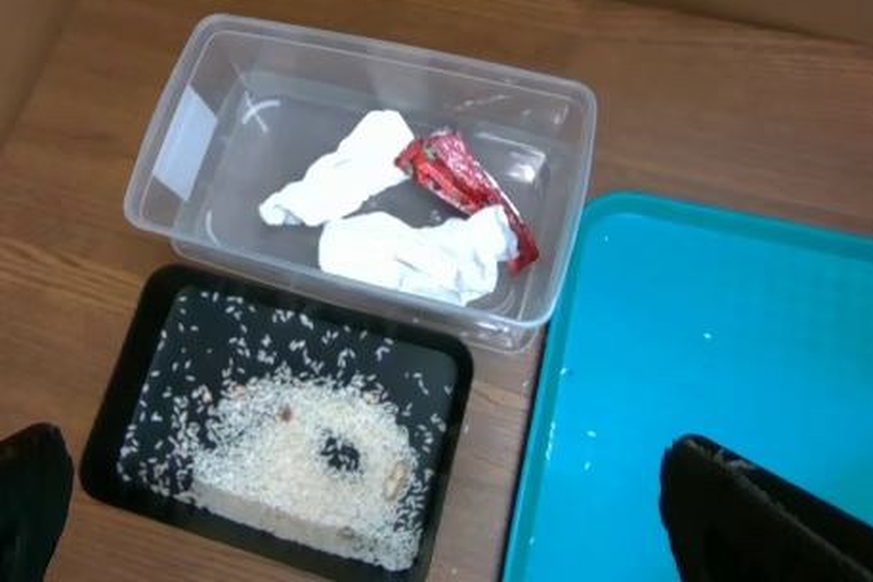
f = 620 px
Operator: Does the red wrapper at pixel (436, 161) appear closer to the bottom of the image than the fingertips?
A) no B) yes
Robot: A) no
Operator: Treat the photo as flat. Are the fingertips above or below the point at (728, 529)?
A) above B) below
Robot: A) above
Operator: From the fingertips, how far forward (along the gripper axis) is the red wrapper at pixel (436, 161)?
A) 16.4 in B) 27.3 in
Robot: A) 16.4 in
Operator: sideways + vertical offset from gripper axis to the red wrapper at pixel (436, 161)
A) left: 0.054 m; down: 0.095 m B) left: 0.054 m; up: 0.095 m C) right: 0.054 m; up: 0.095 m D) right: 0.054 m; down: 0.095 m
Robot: D) right: 0.054 m; down: 0.095 m
